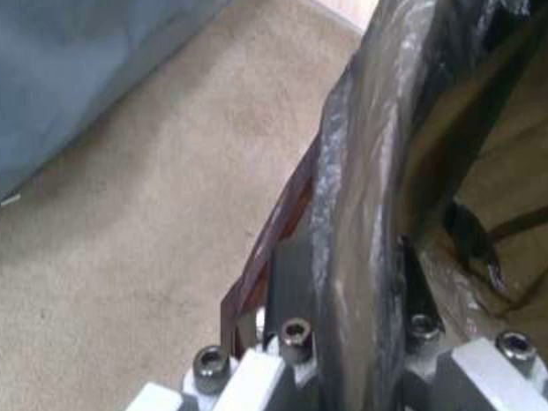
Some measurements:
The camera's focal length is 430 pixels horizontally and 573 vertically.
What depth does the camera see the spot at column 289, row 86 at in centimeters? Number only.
75.3
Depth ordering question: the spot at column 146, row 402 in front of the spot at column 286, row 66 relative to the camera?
Yes
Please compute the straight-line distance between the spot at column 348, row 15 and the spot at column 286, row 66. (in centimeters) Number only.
21.9
